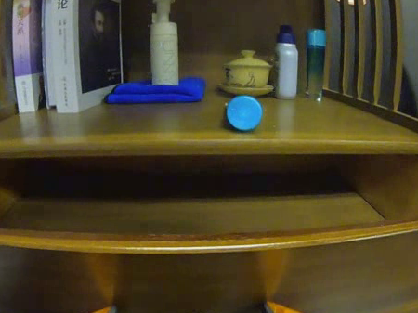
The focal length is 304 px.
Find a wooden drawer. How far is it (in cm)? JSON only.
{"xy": [187, 243], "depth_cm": 11.9}
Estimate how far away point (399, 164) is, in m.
0.274
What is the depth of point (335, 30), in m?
0.453
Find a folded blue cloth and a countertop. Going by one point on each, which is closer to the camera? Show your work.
Folded blue cloth: at (156, 91), depth: about 40.5 cm
Countertop: at (103, 136), depth: about 25.4 cm
Compare the depths: 25.4 < 40.5
Closer: countertop
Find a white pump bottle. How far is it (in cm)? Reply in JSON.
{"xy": [164, 42], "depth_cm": 42.2}
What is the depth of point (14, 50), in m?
0.353
